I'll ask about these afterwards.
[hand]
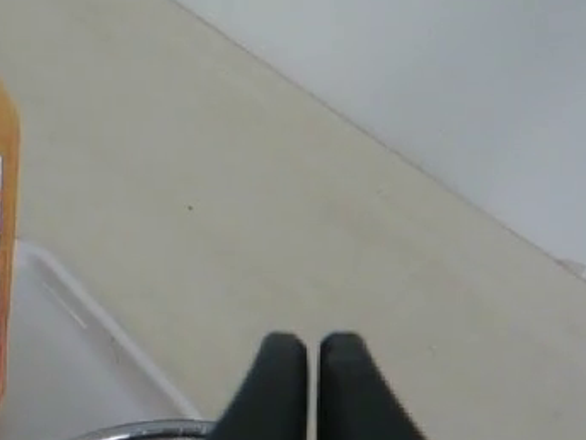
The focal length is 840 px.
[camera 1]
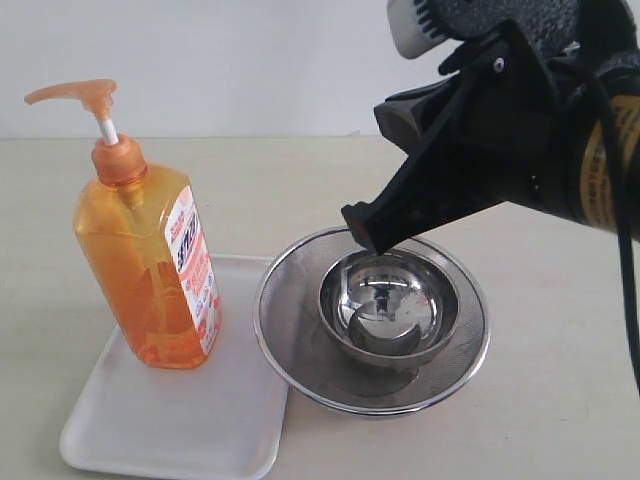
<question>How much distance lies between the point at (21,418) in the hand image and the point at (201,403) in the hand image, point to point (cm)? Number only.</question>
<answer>9.3</answer>
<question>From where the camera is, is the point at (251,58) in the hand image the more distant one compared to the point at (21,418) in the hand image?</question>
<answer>Yes.</answer>
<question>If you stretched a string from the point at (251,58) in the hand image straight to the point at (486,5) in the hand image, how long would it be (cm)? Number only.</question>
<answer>25.3</answer>
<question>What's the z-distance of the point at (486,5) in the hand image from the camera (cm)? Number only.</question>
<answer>58.5</answer>
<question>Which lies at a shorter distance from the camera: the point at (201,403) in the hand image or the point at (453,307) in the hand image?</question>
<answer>point at (201,403) in the hand image</answer>
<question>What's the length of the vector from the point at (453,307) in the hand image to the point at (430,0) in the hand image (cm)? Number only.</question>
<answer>22.5</answer>
